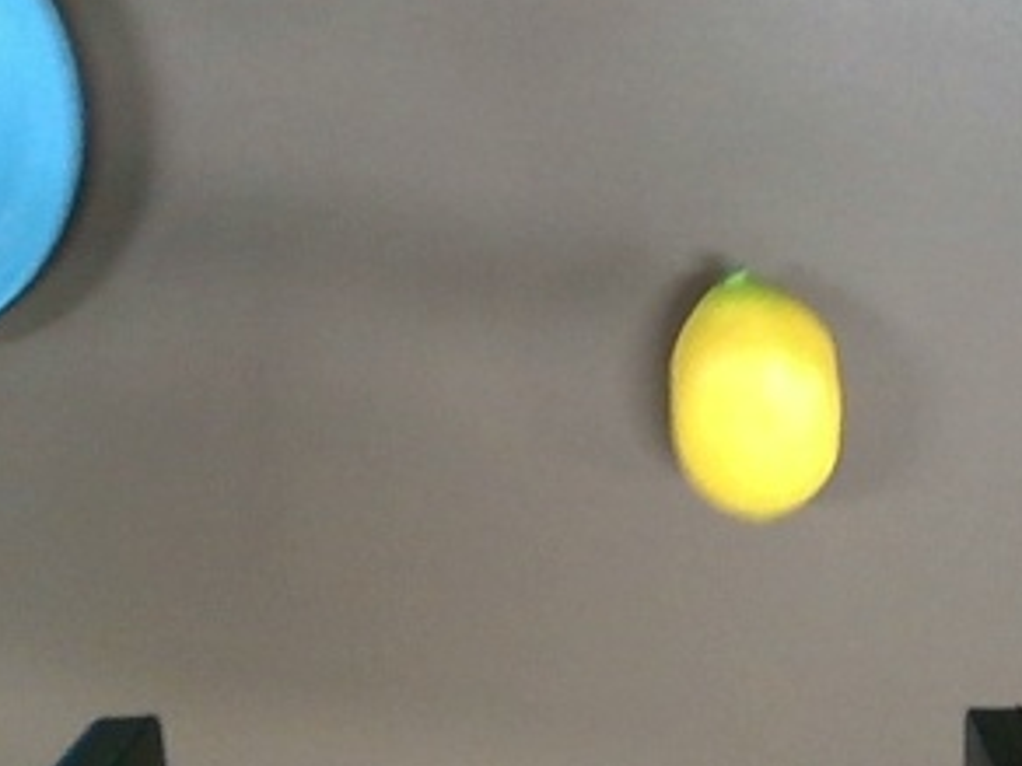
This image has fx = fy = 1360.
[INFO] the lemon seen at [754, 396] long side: 3 in
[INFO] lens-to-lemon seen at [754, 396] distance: 18 in
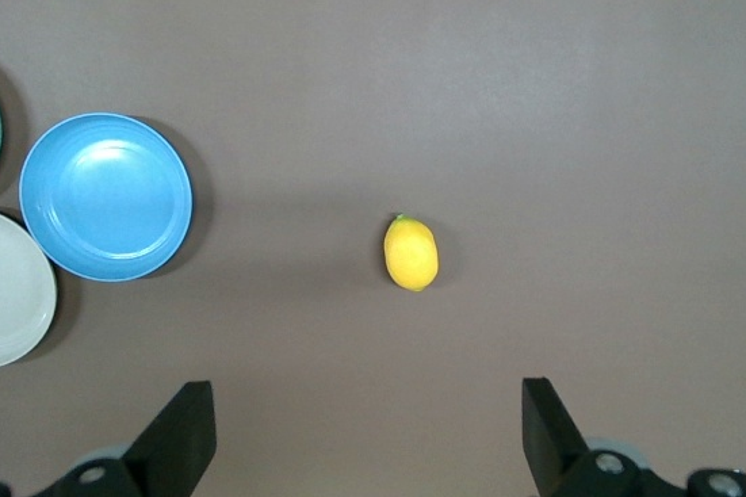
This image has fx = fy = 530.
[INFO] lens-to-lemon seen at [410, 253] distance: 23 in
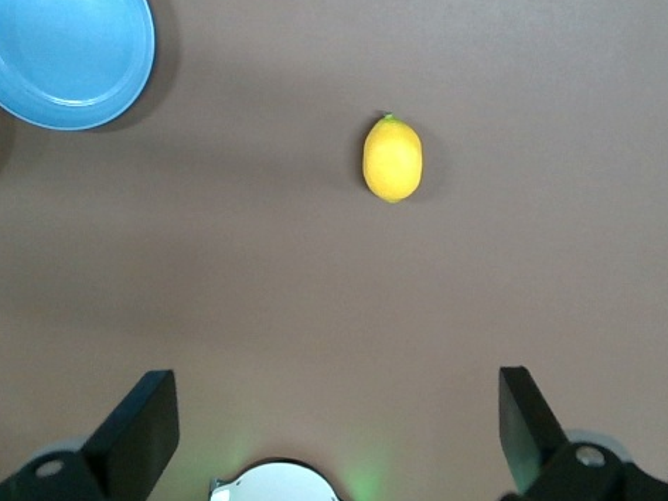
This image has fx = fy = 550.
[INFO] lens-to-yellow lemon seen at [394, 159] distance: 21 in
